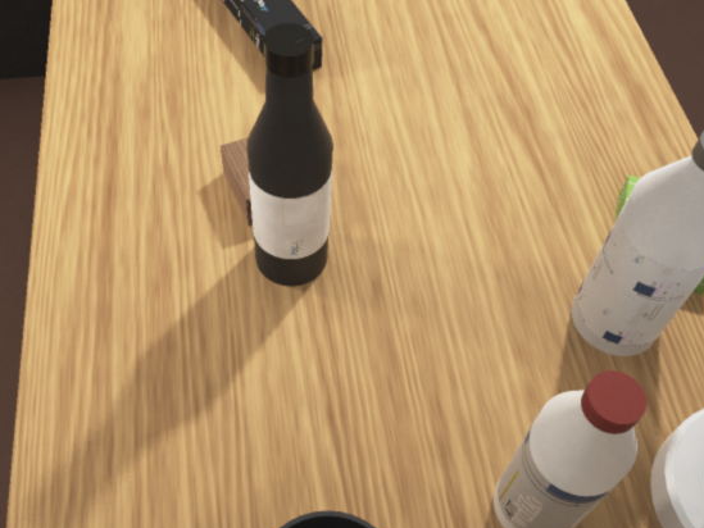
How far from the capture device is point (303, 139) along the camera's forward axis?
529 millimetres

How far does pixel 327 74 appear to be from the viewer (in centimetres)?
79.7

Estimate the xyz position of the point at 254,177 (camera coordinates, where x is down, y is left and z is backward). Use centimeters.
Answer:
(-6.0, 6.8, -56.3)

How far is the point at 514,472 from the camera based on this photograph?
1.686ft

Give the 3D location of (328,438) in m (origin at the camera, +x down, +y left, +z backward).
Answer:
(0.127, 0.017, -0.588)

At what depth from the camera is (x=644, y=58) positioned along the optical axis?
0.834m

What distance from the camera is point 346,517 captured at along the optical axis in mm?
476

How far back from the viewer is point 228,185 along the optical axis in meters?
0.713

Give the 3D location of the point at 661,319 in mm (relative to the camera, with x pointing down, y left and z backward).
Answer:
(40, -223, -595)

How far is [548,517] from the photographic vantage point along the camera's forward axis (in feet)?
1.658

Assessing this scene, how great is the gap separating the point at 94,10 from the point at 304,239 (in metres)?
0.406

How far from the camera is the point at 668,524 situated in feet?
1.818

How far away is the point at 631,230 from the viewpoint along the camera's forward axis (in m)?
0.543
